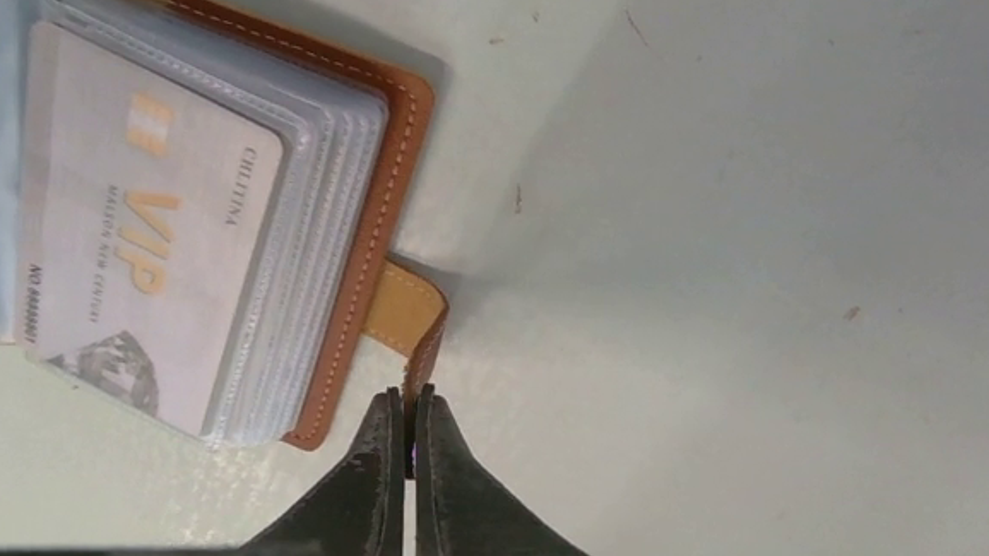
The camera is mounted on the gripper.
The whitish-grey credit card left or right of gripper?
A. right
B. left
B

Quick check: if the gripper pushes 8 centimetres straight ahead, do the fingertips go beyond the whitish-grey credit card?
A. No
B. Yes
B

